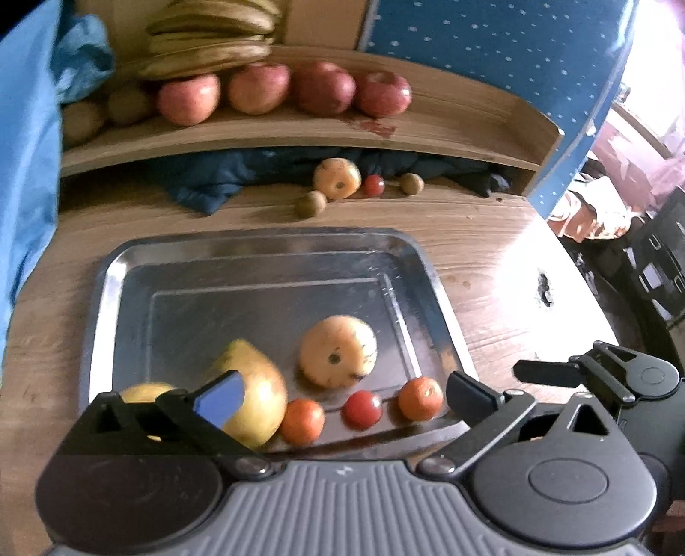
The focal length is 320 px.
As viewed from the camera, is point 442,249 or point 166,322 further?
point 442,249

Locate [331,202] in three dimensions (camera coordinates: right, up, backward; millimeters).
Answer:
(-16, 102, -339)

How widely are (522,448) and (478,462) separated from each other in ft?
0.041

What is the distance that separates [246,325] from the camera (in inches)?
9.39

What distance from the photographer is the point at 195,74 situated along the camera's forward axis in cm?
22.1

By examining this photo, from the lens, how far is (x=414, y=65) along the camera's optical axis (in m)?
0.331

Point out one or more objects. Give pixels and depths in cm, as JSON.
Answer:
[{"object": "curved shelf", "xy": [428, 128], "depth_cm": 35.9}, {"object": "steel tray", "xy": [107, 300], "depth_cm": 20.7}, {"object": "cherry tomato", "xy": [361, 408], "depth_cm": 20.4}, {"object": "yellow pear-shaped fruit", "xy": [257, 397], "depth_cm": 16.3}, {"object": "pale round fruit", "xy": [335, 353], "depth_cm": 20.0}]

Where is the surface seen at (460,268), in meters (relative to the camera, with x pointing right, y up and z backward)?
(0.124, 0.028, -0.323)

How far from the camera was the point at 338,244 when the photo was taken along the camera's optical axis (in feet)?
0.969

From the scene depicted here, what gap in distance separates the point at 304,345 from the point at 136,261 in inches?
6.90

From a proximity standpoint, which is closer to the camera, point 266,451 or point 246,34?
point 266,451

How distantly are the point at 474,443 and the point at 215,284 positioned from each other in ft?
0.773

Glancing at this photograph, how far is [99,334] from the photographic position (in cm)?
18.9

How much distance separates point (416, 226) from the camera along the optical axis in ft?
1.132

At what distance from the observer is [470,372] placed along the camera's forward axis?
0.795ft

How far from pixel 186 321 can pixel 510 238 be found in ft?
1.275

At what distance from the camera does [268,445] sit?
0.626ft

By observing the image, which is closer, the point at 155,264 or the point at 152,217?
the point at 155,264
